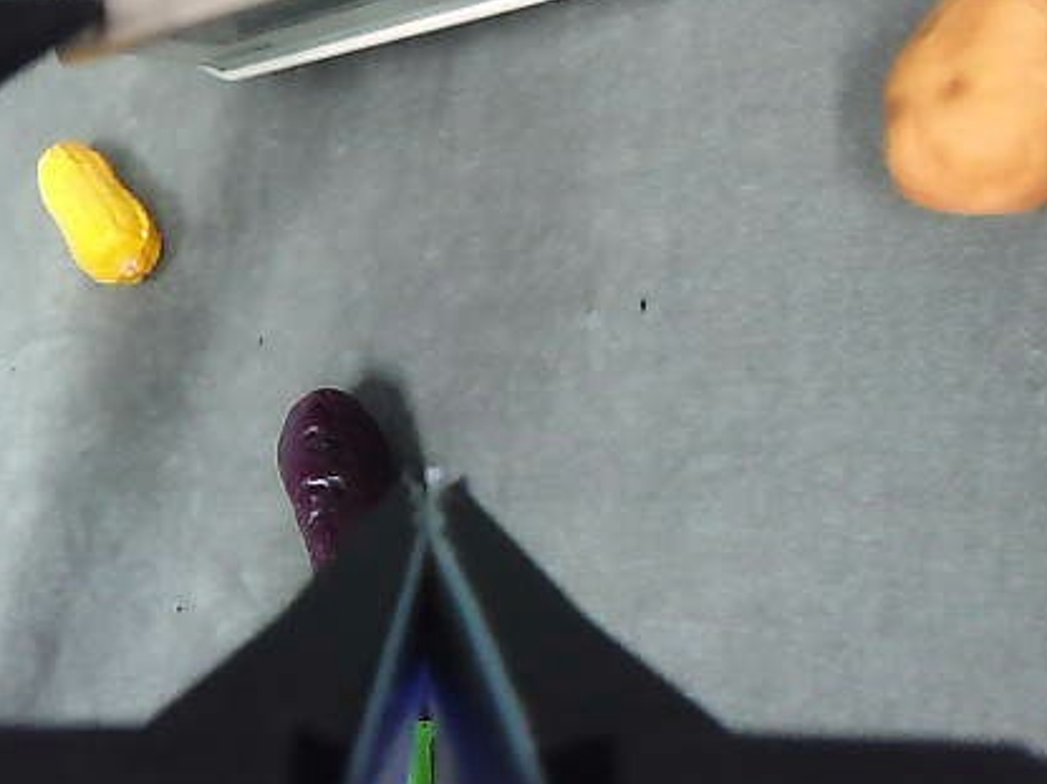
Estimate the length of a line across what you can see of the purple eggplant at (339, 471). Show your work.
Real size ≈ 5.0 cm
Endpoints: (285, 491), (394, 452)
Size in the image = √((394 - 285)² + (491 - 452)²) = 116 px
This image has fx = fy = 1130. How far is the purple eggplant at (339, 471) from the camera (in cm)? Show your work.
Distance = focal length × real size / size in the image = 1130 × 5.0 / 116 = 48.7 cm
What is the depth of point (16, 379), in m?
0.70
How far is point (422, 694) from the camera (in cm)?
11.8
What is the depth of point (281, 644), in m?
0.09
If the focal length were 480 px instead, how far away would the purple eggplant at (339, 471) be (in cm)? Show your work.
Distance = focal length × real size / size in the image = 480 × 5.0 / 116 = 20.7 cm
